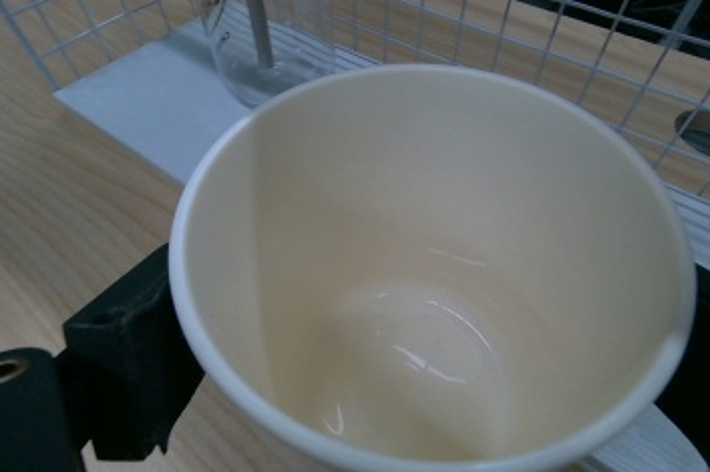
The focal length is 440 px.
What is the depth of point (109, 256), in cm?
22.5
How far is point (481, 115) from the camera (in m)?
0.099
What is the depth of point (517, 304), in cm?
11.8
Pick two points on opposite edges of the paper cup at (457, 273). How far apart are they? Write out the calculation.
Physical size ≈ 8.0 cm
Edges: (169, 273), (694, 273)
Size in the image = 694 − 169 = 525 px
